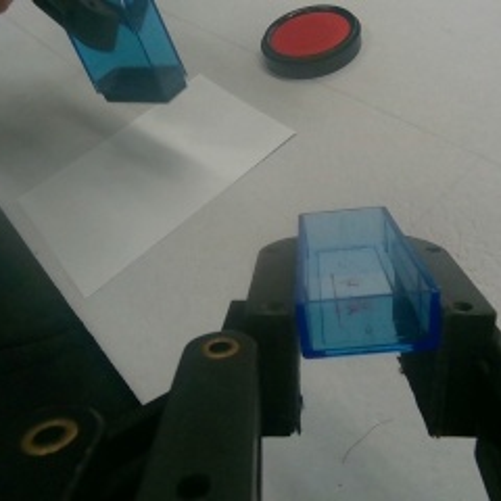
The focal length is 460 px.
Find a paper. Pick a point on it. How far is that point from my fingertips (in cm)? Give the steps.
Where the fingertips would meet: pixel (344, 276), depth ≈ 11.2 cm
Paper: pixel (126, 193), depth ≈ 27.0 cm
Forward = object depth − fingertip depth = 27.0 − 11.2 = 15.8 cm
Right of the fingertips ≈ -11.7 cm
Down from the fingertips ≈ -4.0 cm
Distance = √(forward² + right² + down²) = √(15.8² + (-11.7)² + (-4.0)²) = 20.1 cm
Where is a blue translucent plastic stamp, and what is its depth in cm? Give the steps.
Pixel: (368, 297)
Edges: (297, 284), (430, 277)
Size in pixels = √((430 − 297)² + (284 − 277)²) = 133 px
Real size ≈ 2.5 cm
Distance = focal length × real size / size in pixels = 460 × 2.5 / 133 = 8.6 cm
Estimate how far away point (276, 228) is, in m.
0.23
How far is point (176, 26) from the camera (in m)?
0.38
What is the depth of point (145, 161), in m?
0.28
